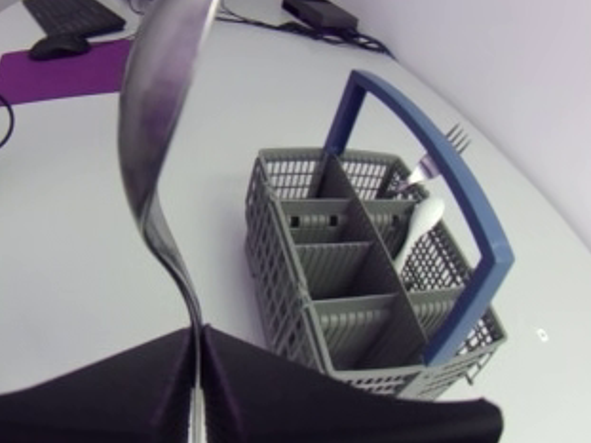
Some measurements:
Q1. Camera distance of the basket seen at x=375, y=274 in inches? Digits only. (Use 'none' if it's out of view.)
A1. 12.9

Q2. Measure how far the spot at x=8, y=86 and the spot at x=327, y=6 are from each other. (in inches) Digits only.
A2. 33.4

Q3. If I'm looking through this camera, how far away is the spoon seen at x=164, y=94 in inches? Digits only. (Use 'none' if it's out of view.)
A3. 2.5

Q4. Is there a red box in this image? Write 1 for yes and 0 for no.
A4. 0

